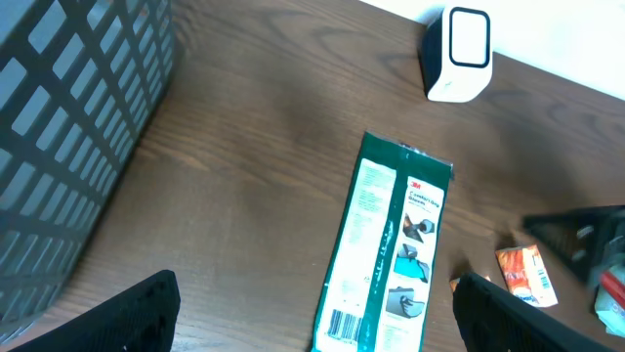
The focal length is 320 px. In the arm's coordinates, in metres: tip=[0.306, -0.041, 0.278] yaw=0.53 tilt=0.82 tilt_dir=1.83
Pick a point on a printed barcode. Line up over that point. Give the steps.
Printed barcode: pixel (344, 330)
Where the gripper would land: (243, 285)
Error right in the image ≈ 0.115 m
Error up in the image ≈ -0.049 m
Image right, in the arm's axes = (cos(yaw), sin(yaw)) = (cos(0.53), sin(0.53)) = (0.863, 0.506)
Image up, in the arm's axes = (-sin(yaw), cos(yaw)) = (-0.506, 0.863)
Move = error right · image right + error up · image up = 0.115 · (0.863, 0.506) + (-0.049) · (-0.506, 0.863) = (0.124, 0.016) m
New position = tip + move = (0.306, -0.041) + (0.124, 0.016) = (0.430, -0.025) m
Length of the move = √(0.124² + 0.016²) = 0.125 m
Lined up before the move (within 0.02 m)? 0.125 ≥ 0.02, so no
